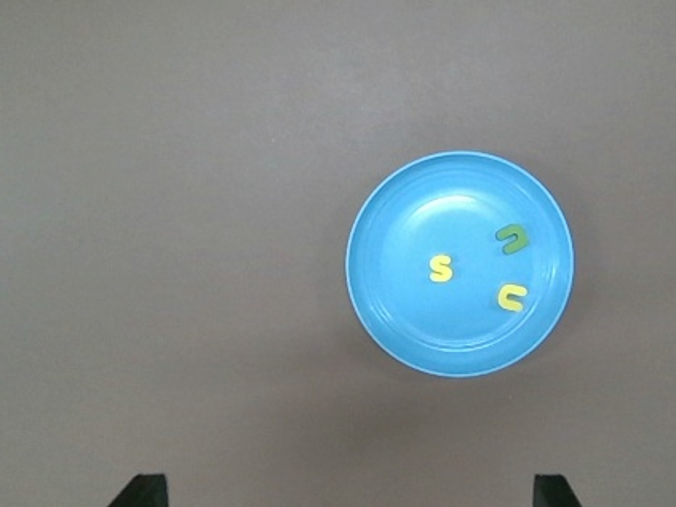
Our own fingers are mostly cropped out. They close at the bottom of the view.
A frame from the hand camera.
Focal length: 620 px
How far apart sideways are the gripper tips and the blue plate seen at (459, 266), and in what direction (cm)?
right by 7.0 centimetres

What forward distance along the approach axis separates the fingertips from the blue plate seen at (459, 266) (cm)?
roughly 39.3 centimetres

